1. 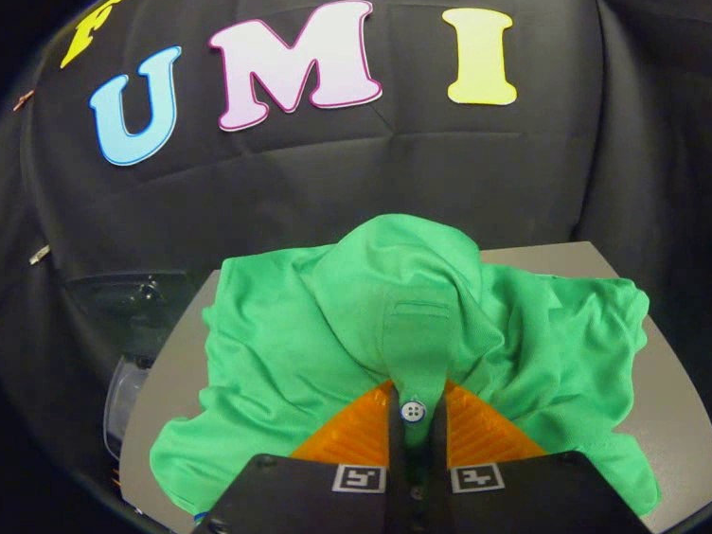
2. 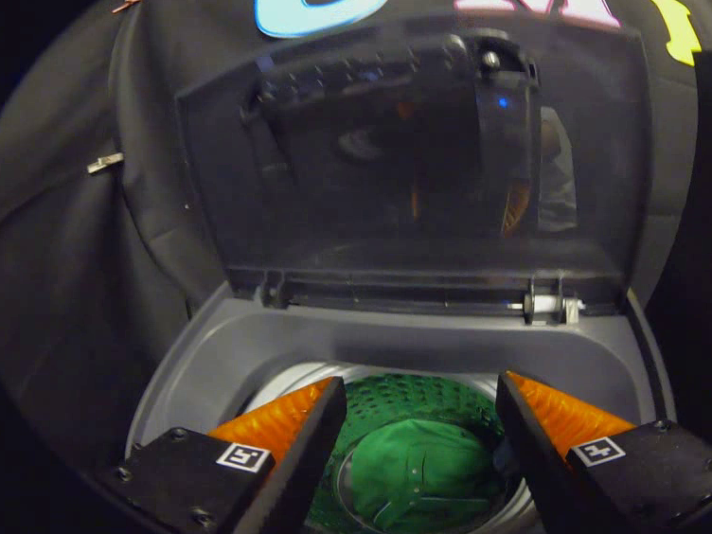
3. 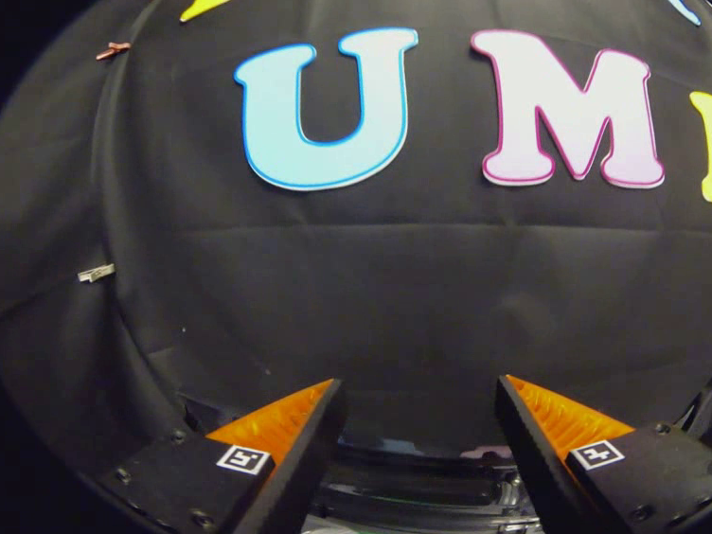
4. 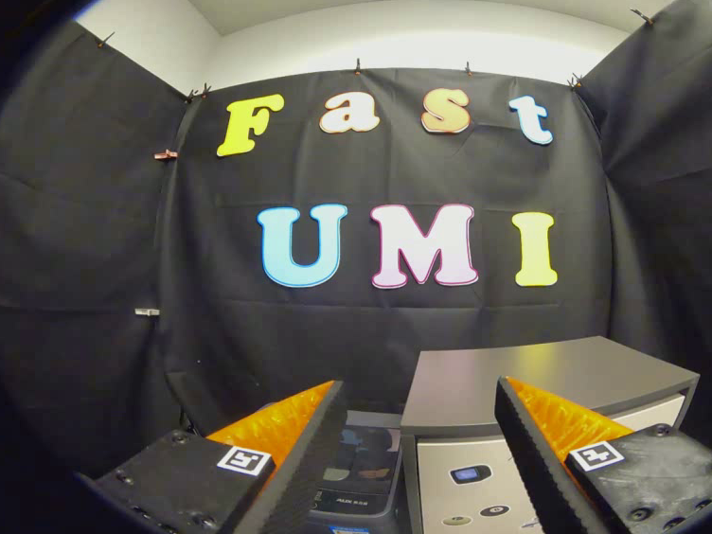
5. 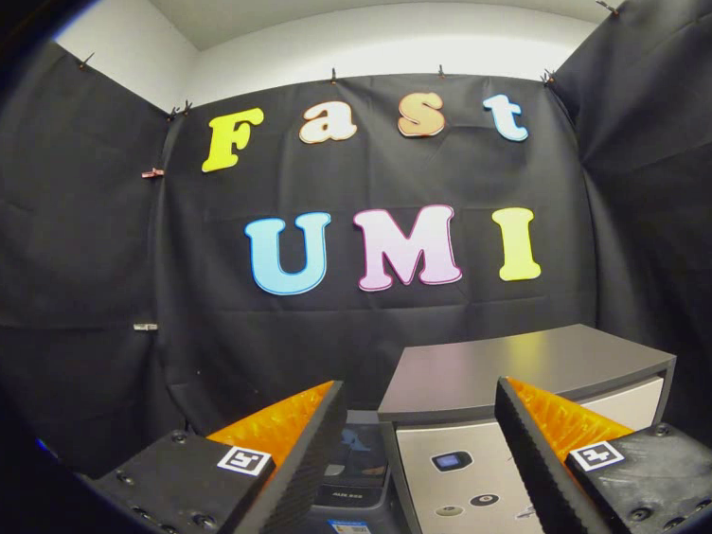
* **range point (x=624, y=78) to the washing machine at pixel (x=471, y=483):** 117 centimeters
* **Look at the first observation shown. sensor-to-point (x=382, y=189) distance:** 68 centimeters
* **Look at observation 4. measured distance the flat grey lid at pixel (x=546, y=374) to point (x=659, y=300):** 72 centimeters
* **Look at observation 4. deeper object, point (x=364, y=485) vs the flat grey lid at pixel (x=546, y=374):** Point (x=364, y=485)
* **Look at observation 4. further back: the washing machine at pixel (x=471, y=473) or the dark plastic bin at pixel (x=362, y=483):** The dark plastic bin
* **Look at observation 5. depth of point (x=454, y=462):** 30 centimeters
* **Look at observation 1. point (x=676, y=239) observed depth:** 37 centimeters
